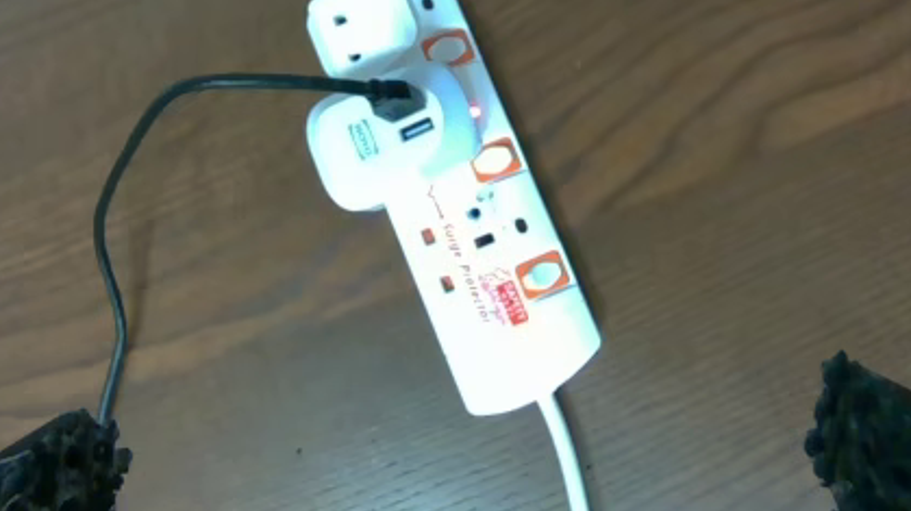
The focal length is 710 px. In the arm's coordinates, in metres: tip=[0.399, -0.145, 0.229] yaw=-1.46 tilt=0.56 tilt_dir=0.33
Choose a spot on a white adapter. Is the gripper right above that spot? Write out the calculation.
White adapter: pixel (366, 148)
Spot straight below the gripper: (506, 330)
Gap right in the image ~ -0.056 m
Gap up in the image ~ 0.075 m
Image right, in the arm's axes = (cos(yaw), sin(yaw)) = (cos(-1.46), sin(-1.46)) = (0.111, -0.994)
Image up, in the arm's axes = (-sin(yaw), cos(yaw)) = (0.994, 0.111)
Move = gap right * image right + gap up * image up = -0.056 * (0.111, -0.994) + 0.075 * (0.994, 0.111) = (0.068, 0.064) m
New position = tip + move = (0.399, -0.145) + (0.068, 0.064) = (0.467, -0.081) m
Distance to move = sqrt(0.068**2 + 0.064**2) = 0.093 m
Lined up (within 0.02 m)? 0.093 >= 0.02, so no
